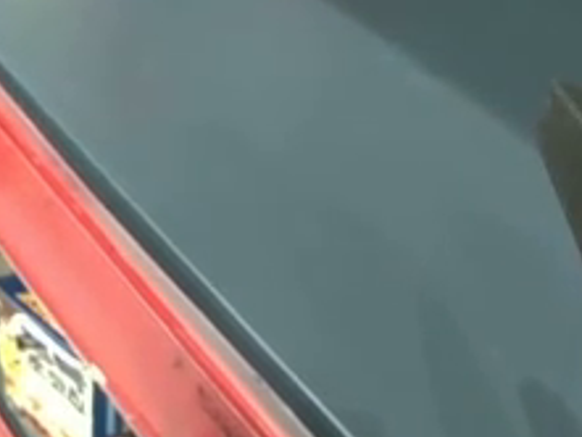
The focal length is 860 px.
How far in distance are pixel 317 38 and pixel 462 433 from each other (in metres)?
0.165

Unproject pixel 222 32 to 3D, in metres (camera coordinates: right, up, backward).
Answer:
(-0.027, 0.075, -0.341)

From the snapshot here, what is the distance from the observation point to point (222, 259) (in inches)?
10.68

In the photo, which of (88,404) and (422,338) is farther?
(88,404)

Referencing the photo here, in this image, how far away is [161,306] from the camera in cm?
24.8

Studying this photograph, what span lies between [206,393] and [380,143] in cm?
11.6

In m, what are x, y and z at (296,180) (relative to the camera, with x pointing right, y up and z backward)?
(0.001, 0.013, -0.295)

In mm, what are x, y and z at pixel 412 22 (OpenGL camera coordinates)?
(49, 80, -353)

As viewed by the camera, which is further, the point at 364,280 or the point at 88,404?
the point at 88,404

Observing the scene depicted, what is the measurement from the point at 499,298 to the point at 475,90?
9.2cm

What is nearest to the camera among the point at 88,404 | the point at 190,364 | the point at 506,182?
the point at 190,364

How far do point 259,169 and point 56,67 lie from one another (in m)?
0.092

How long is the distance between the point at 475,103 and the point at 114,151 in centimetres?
13.3

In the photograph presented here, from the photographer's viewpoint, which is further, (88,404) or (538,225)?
(88,404)

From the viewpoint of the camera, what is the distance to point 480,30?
35.3cm

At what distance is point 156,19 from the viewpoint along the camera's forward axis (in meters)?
0.343

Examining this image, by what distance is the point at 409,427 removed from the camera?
0.244m

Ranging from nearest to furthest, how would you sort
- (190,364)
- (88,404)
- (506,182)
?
(190,364) < (506,182) < (88,404)

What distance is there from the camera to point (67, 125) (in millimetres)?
303

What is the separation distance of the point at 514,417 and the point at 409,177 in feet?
0.283

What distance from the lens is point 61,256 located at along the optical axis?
0.907ft

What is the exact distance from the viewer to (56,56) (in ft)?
1.067

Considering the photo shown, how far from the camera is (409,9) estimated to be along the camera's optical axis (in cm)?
35.8
